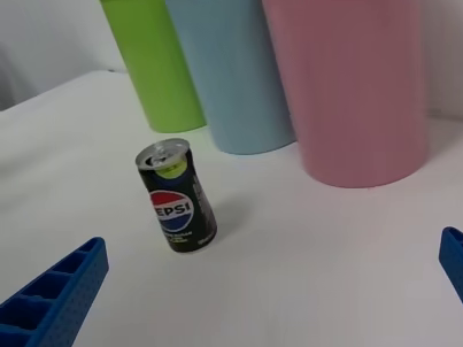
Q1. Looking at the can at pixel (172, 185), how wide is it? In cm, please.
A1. 4.6

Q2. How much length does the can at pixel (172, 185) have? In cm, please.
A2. 11.2

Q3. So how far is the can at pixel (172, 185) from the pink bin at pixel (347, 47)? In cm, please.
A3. 20.1

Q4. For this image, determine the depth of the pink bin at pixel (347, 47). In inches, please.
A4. 16.1

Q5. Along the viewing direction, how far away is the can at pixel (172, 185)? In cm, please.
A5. 40.9

